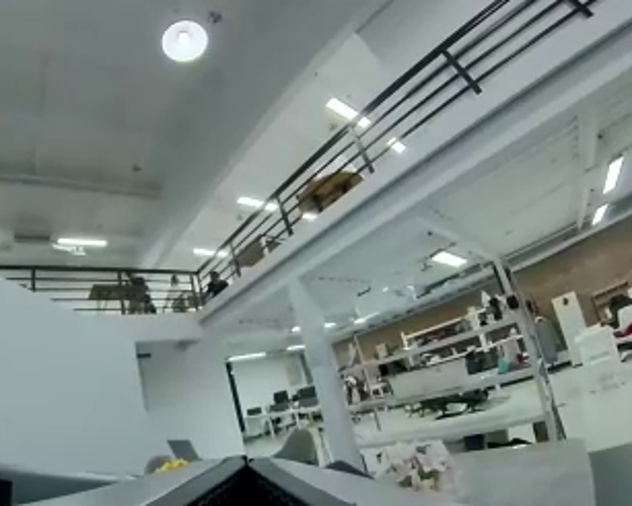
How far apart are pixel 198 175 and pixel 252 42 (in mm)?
2334

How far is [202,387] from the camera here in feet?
17.224

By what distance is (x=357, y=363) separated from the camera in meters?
3.287

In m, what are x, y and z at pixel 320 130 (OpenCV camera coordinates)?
(0.110, -2.079, 5.285)

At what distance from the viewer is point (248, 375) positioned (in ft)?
21.274

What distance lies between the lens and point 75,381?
6.747 ft

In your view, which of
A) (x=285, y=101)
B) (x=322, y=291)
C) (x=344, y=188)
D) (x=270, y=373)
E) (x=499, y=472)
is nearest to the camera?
(x=499, y=472)

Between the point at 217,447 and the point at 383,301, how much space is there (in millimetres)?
4342

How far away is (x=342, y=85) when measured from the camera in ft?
15.072

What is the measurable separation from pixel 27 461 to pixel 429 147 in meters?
4.230

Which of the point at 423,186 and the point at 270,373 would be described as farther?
the point at 270,373

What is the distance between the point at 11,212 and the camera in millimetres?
4136

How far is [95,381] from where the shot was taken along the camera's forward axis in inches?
87.56

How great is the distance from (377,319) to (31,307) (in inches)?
134.39

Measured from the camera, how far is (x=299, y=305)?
11.886 feet

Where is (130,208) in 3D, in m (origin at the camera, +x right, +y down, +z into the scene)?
(-3.633, -1.004, 5.519)

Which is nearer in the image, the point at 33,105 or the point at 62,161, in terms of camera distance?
the point at 33,105

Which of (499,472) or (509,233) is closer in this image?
(499,472)

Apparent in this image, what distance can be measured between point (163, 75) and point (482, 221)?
494.3 cm

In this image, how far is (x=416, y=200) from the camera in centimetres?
284.9

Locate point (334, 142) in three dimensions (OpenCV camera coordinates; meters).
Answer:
(0.241, -1.313, 3.745)

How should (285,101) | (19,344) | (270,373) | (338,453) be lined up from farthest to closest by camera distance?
1. (270,373)
2. (285,101)
3. (338,453)
4. (19,344)

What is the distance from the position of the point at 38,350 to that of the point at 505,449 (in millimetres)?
3257
